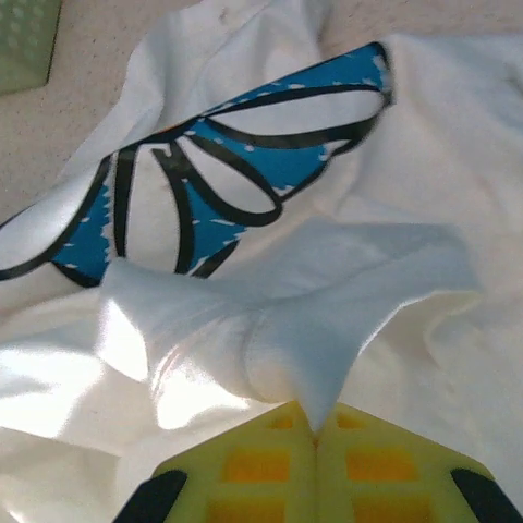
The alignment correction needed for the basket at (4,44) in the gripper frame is 255 millimetres to the left and 82 millimetres up.
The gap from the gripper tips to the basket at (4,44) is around 420 millimetres.
